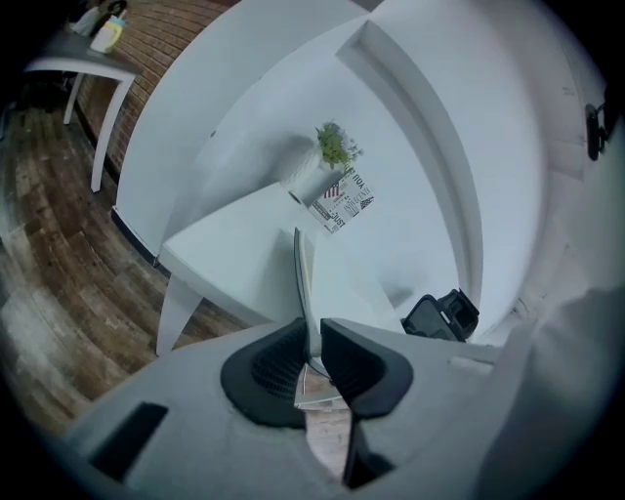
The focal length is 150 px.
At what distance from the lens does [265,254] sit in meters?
0.19

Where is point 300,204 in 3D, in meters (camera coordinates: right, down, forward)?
(-0.050, -0.172, 0.574)

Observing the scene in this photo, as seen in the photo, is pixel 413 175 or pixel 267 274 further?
pixel 413 175

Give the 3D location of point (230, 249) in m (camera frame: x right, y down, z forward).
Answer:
(-0.089, 0.002, 0.148)

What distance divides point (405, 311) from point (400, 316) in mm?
80

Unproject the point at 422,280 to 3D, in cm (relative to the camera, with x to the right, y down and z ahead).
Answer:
(82.7, 25.2, 95.4)

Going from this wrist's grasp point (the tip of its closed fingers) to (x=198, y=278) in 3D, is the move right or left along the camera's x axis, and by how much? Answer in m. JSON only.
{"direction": "left", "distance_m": 0.102}

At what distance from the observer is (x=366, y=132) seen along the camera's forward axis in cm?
51.6

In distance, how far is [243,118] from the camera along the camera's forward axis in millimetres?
407

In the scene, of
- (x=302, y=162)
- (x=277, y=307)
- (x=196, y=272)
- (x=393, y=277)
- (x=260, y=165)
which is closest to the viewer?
(x=196, y=272)

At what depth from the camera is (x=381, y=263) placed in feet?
2.77

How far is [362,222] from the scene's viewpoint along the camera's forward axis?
2.341 ft

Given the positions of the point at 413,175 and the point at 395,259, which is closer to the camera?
the point at 413,175

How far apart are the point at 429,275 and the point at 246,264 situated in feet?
4.08

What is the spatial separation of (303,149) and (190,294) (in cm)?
62.2

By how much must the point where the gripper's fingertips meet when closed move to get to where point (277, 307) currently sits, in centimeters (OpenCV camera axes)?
(-4.5, 1.0, 3.8)

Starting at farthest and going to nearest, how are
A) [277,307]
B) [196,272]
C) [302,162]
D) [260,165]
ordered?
[260,165]
[302,162]
[277,307]
[196,272]

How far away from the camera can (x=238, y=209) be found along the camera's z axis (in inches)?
8.33

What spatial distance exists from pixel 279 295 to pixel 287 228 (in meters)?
0.18

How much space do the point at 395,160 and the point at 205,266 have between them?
2.578 feet

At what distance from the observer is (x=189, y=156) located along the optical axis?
371 mm

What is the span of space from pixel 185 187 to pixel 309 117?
0.57 m

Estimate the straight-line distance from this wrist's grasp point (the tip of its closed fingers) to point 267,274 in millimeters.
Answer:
86

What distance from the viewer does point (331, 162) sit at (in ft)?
1.65

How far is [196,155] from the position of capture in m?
0.37

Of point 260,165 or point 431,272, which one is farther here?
point 431,272

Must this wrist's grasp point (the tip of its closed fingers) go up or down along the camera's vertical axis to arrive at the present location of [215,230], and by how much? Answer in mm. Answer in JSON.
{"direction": "up", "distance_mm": 72}
